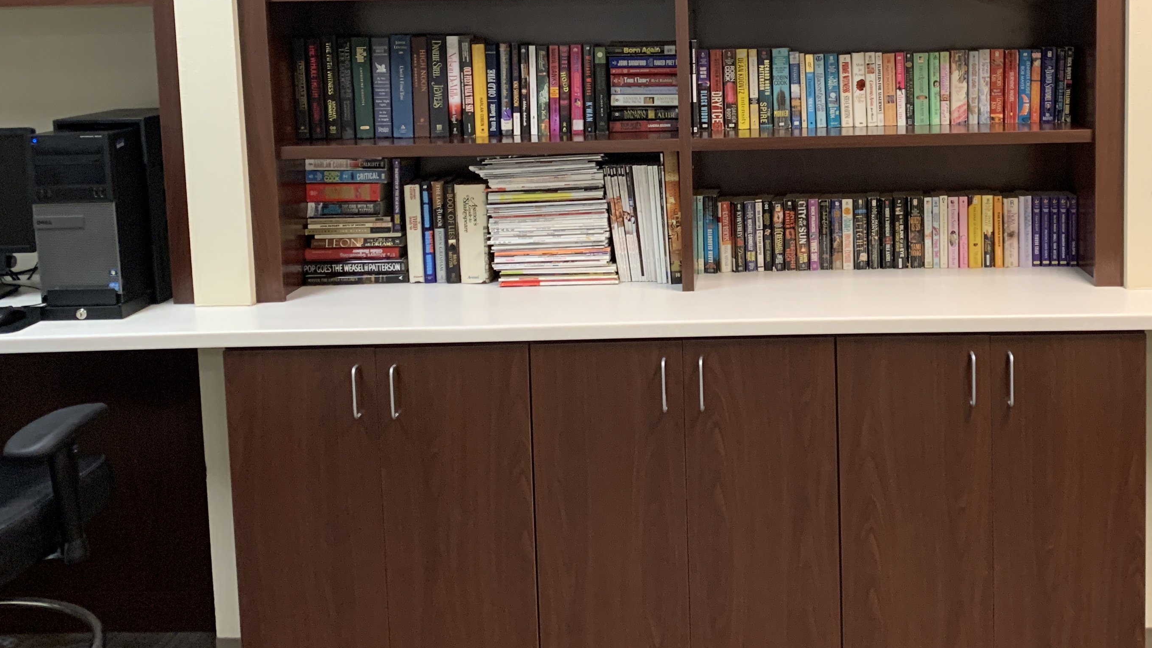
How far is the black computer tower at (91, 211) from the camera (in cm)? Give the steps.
Opposite edges: (83, 131), (99, 319)
Real size ~ 39.2 cm
Size in the image = sqrt((99 - 83)**2 + (319 - 131)**2) = 189 px
Focal length ~ 1160 px
Depth = focal length * real size / size in the image = 1160 * 39.2 / 189 = 240.6 cm
